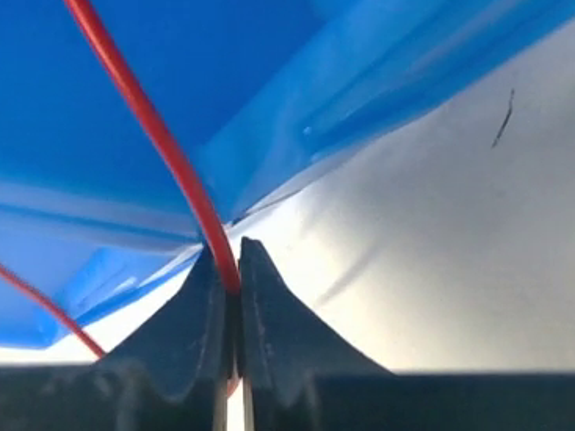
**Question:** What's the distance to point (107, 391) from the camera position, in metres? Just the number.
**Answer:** 0.033

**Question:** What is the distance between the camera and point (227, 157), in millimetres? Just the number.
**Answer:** 110

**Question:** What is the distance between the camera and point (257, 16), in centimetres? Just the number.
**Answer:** 14.2

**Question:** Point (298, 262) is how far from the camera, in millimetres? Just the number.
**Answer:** 197

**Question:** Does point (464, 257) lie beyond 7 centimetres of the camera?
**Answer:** yes

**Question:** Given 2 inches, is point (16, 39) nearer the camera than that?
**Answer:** no

